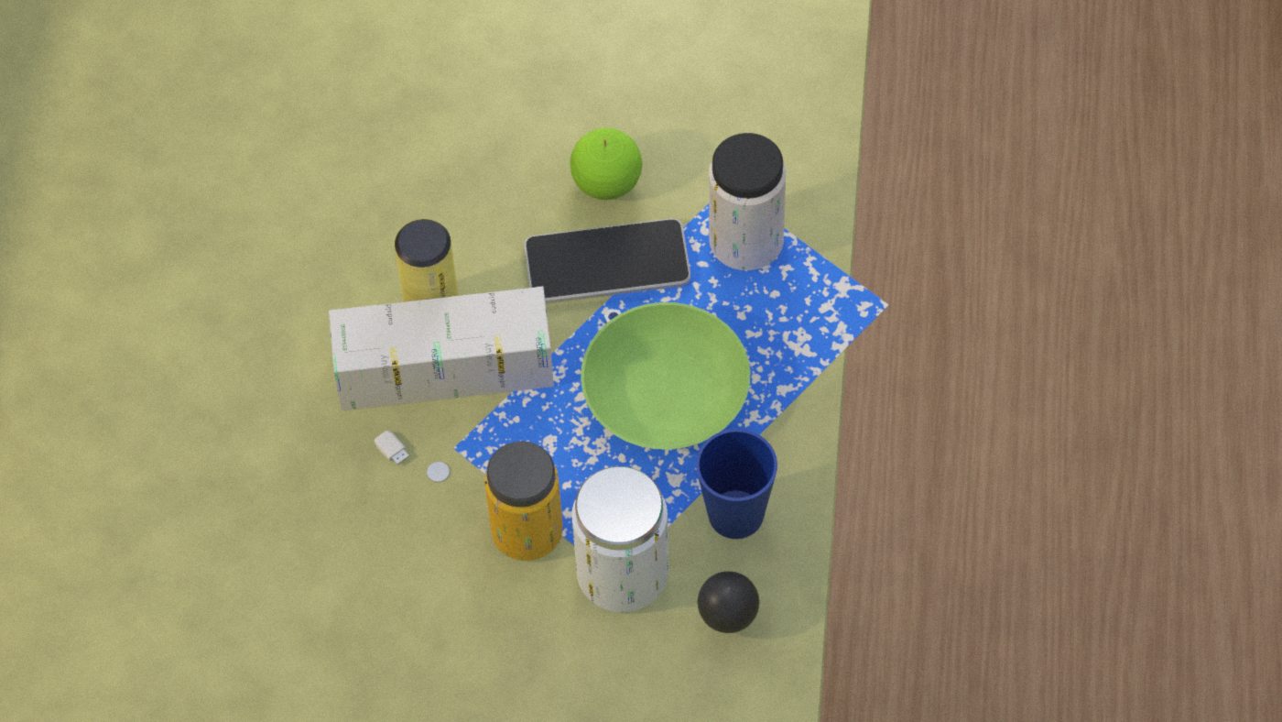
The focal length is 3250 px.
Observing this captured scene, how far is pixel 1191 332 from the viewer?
3996 millimetres

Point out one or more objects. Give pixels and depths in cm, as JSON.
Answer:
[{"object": "phone", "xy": [608, 260], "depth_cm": 317.5}, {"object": "bowl", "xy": [665, 376], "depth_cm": 311.3}]

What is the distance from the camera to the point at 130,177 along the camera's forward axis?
3.25 meters

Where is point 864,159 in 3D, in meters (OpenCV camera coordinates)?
(0.285, -0.256, 4.132)

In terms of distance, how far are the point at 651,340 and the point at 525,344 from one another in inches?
5.56

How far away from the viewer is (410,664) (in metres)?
2.97

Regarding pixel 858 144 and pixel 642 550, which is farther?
pixel 858 144

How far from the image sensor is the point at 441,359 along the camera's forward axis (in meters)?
3.05

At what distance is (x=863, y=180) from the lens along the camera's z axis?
411.6 centimetres

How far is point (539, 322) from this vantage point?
3064 millimetres

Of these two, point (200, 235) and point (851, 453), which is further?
point (851, 453)

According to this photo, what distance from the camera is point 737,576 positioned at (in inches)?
116.27

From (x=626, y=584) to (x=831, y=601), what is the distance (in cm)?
91.9

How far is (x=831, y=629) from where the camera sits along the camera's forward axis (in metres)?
3.80

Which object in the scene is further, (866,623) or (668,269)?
(866,623)

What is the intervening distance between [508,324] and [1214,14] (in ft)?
4.98

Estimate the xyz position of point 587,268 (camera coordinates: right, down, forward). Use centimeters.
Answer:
(-5.2, -9.0, 317.0)

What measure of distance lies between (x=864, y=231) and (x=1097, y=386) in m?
0.36
